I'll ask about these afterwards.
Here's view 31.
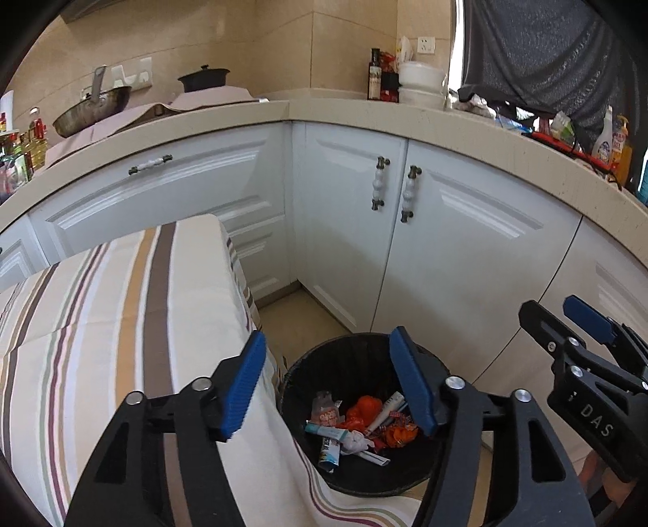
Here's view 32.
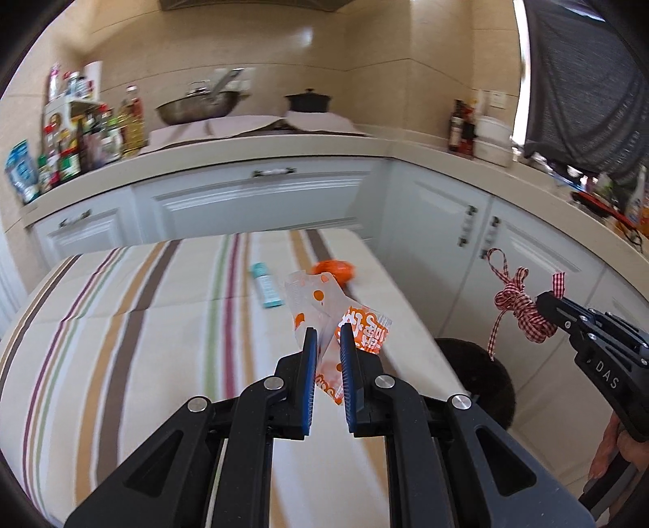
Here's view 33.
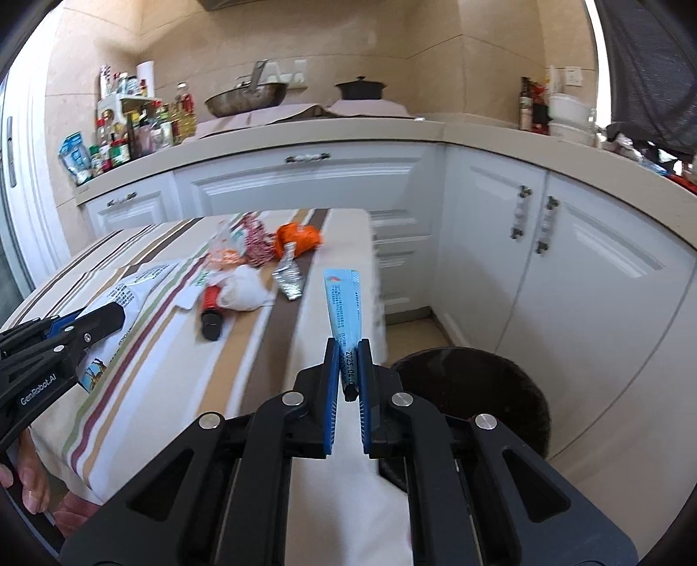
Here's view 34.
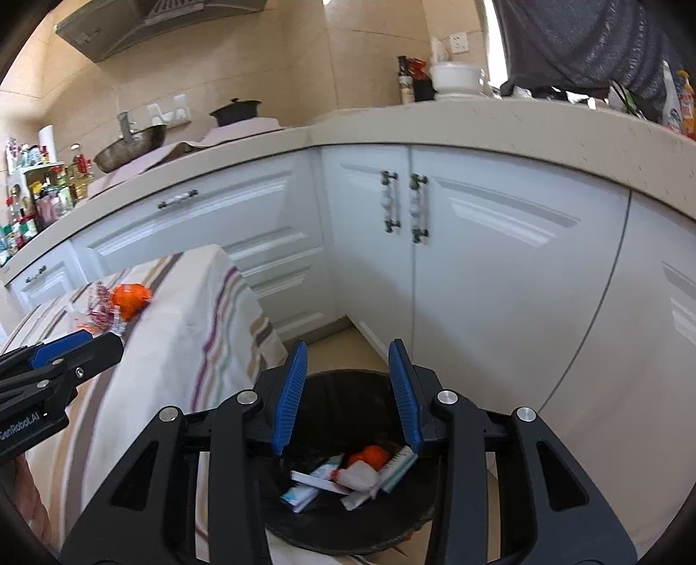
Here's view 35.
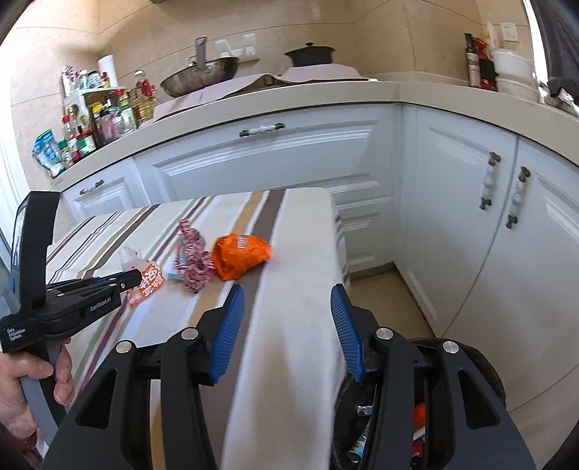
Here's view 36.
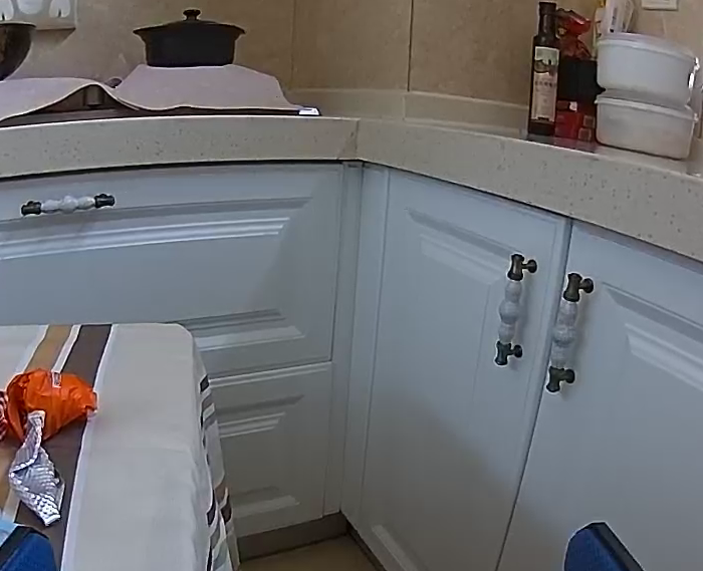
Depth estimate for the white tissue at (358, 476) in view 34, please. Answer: about 298 millimetres
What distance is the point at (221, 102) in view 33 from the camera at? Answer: about 692 millimetres
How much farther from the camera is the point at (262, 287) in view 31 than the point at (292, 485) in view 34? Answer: 620 millimetres
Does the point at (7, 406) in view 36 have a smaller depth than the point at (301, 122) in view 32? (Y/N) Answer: Y
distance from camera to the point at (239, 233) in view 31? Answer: about 746 millimetres
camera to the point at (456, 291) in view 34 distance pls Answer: about 422 millimetres
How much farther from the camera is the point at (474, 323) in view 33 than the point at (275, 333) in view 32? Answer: 474 millimetres
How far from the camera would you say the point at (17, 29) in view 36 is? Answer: about 820 millimetres
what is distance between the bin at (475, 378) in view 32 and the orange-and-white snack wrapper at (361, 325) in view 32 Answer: about 516 millimetres
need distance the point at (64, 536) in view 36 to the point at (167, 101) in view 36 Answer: about 656 millimetres
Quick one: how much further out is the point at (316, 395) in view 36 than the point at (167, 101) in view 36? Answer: about 197 millimetres
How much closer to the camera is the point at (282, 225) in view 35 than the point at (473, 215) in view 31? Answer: 68 millimetres
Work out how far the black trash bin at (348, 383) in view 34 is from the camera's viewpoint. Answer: about 382 millimetres
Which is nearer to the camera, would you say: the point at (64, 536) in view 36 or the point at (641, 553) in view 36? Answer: the point at (64, 536) in view 36
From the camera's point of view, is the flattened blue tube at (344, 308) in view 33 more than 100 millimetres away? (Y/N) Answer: Y
